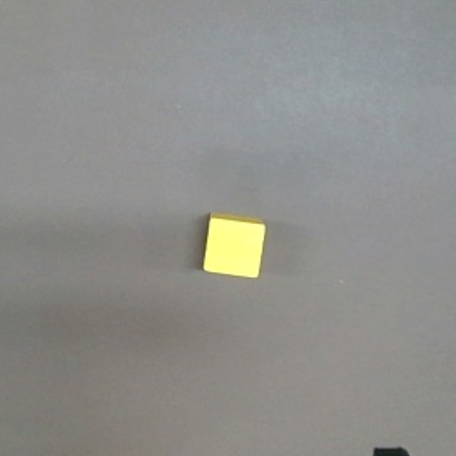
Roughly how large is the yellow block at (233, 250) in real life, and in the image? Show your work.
Actual span ~ 5.4 cm
Opposite edges: (230, 275), (239, 215)
Apparent span = sqrt((239 - 230)**2 + (275 - 215)**2) = 61 px
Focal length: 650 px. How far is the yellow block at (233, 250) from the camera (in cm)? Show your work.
Depth = focal length * actual span / apparent span = 650 * 5.4 / 61 = 57.5 cm
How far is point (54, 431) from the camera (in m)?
0.653
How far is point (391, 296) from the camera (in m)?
0.632
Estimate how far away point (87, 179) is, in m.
0.617
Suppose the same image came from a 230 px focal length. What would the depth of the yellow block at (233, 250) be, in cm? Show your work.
Depth = focal length * actual span / apparent span = 230 * 5.4 / 61 = 20.4 cm
